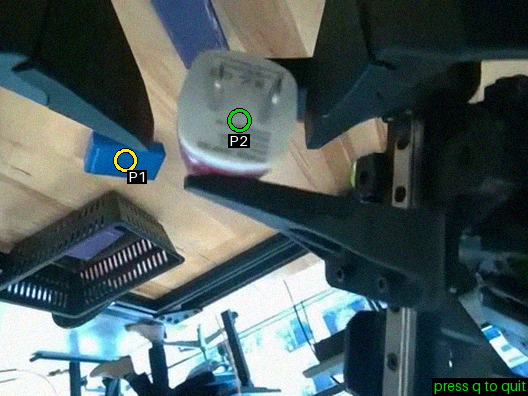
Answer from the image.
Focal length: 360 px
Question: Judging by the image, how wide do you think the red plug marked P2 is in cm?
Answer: 3.0 cm

